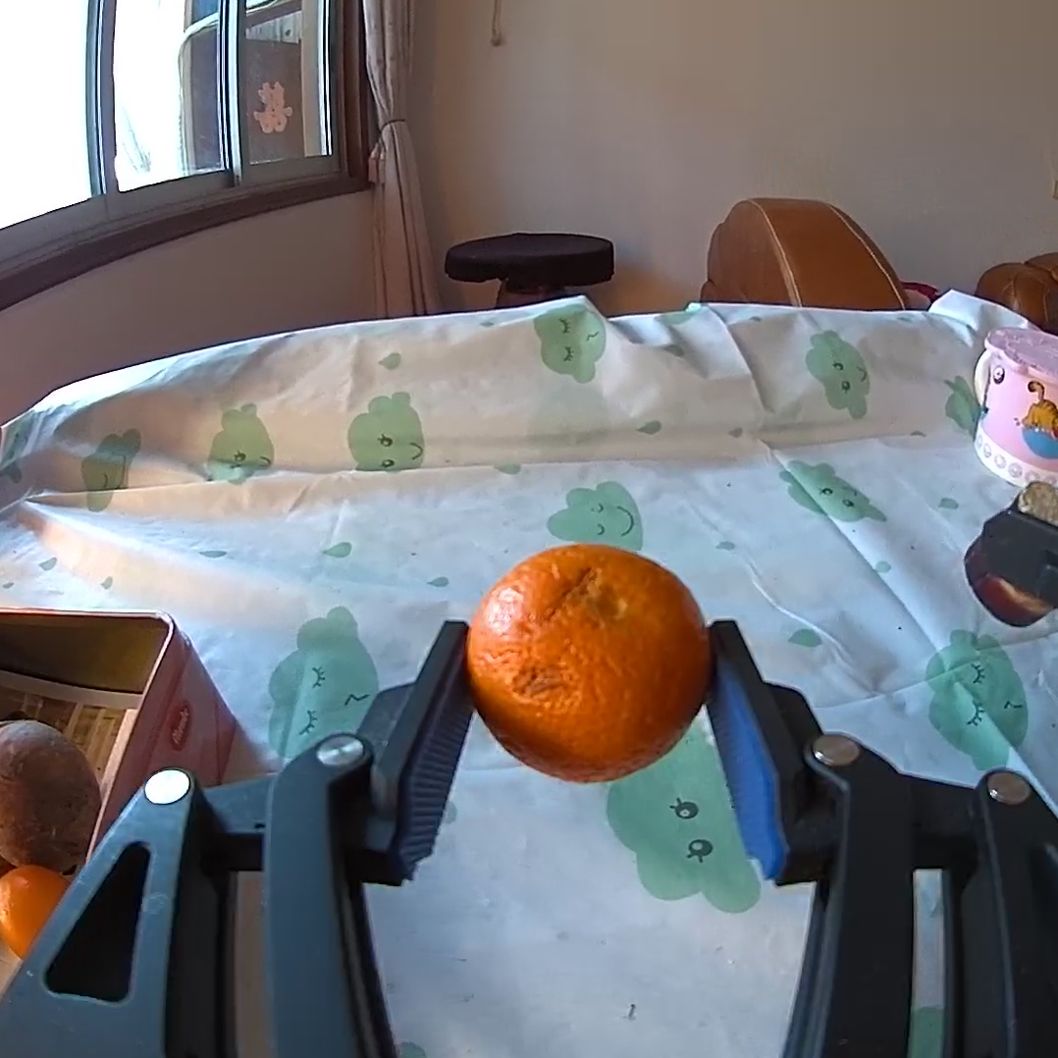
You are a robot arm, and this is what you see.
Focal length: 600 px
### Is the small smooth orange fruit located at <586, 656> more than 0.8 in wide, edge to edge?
yes

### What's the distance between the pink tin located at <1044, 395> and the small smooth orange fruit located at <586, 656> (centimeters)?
33.8 cm

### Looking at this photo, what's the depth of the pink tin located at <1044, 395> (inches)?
11.0 in

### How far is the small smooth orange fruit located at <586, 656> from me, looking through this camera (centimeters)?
9.4 cm

